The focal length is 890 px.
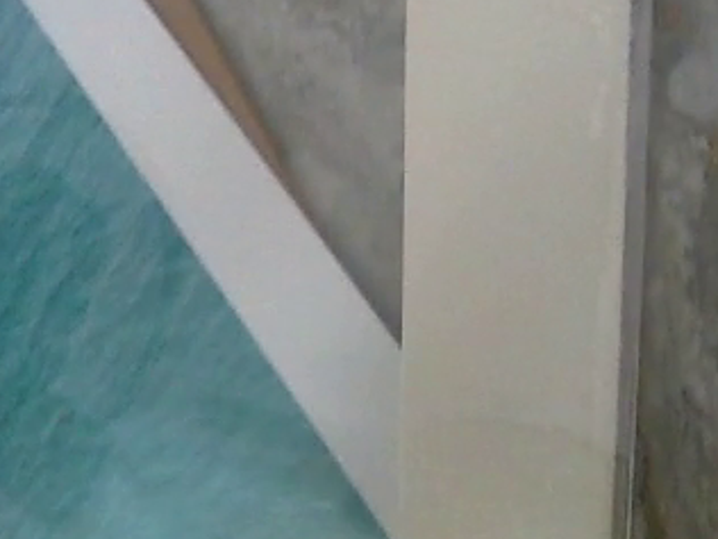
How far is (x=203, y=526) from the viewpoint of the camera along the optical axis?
0.120 m

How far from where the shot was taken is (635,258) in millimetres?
95

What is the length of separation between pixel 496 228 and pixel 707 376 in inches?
1.08

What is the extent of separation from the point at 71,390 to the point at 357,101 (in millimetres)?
61

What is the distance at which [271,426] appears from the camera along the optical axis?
115 mm

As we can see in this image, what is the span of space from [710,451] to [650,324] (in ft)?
0.047

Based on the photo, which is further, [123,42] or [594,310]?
[123,42]

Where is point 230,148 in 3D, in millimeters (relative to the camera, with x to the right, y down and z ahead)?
(-17, -16, 116)

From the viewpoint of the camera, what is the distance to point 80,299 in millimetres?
128

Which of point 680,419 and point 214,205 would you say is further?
point 214,205

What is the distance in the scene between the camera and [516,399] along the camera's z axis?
0.101 m

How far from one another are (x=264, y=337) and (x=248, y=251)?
1.1 centimetres

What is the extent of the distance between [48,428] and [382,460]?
2.16 inches

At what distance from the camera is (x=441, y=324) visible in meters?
0.104

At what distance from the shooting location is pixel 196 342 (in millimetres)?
119

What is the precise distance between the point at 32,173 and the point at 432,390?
2.71 inches

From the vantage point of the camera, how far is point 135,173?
4.83 inches

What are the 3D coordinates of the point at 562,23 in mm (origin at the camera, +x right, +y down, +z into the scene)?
(22, -27, 97)

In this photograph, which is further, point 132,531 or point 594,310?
point 132,531

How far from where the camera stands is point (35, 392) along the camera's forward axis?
13.2 centimetres

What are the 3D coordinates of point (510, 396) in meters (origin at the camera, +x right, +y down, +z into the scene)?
(0.017, 0.015, 0.101)
